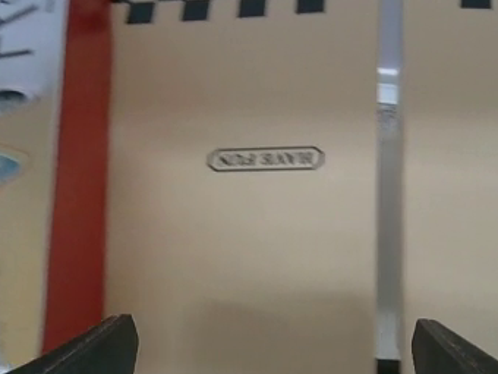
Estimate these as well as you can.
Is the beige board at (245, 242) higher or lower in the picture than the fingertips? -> Higher
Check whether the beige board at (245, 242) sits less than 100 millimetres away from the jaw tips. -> Yes
